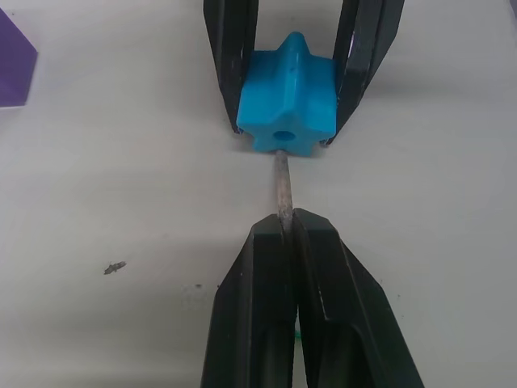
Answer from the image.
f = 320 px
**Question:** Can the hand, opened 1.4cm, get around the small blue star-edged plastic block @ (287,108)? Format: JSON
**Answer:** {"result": false}

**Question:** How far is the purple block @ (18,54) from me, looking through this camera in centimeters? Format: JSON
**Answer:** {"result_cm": 12.8}

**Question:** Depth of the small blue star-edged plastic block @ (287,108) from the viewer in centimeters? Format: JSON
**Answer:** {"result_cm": 9.2}

